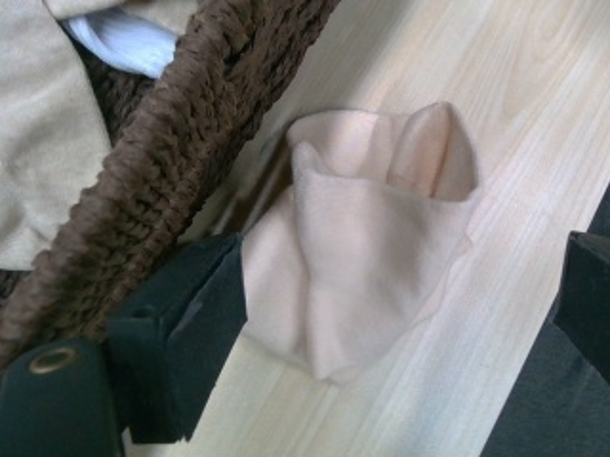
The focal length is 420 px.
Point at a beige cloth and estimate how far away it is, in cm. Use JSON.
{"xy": [359, 240], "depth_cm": 15.1}
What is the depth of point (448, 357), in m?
0.202
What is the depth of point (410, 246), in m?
0.147
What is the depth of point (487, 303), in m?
0.208
